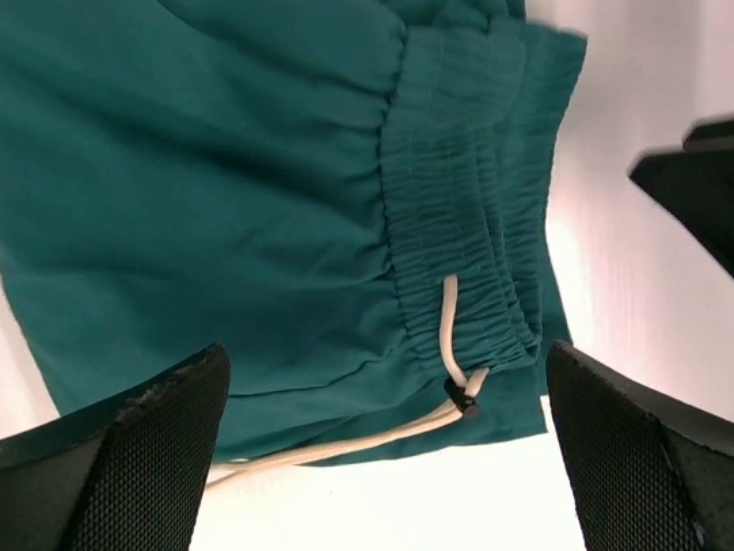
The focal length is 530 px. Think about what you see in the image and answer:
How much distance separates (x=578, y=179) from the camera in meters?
0.294

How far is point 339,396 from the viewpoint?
271 millimetres

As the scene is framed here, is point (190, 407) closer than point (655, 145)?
Yes

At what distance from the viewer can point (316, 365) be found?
261 millimetres

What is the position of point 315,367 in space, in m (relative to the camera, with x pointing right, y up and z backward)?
(-0.026, -0.046, -0.261)

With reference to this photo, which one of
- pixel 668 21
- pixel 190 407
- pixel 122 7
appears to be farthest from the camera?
pixel 668 21

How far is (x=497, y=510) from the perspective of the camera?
0.339m

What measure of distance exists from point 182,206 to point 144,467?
169 millimetres

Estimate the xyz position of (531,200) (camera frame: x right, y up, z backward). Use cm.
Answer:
(8.5, 3.8, -27.1)

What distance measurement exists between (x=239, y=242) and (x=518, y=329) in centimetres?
14.7

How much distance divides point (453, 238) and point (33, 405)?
0.814 feet

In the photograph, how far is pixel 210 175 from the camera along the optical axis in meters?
0.244

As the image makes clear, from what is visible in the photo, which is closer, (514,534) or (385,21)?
(385,21)

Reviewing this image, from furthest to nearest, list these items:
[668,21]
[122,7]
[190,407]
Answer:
[668,21]
[122,7]
[190,407]

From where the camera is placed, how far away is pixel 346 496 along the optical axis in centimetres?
32.7

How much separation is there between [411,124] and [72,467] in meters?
0.208

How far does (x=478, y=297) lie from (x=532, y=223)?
0.049m

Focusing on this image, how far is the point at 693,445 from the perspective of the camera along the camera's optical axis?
0.240ft

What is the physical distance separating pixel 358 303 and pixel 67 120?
153 millimetres

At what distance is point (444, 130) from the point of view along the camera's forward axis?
0.821 feet

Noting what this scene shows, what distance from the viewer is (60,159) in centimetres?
23.5

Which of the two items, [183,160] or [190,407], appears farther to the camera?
[183,160]

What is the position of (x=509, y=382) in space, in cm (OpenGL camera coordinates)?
(7.9, -6.1, -29.0)
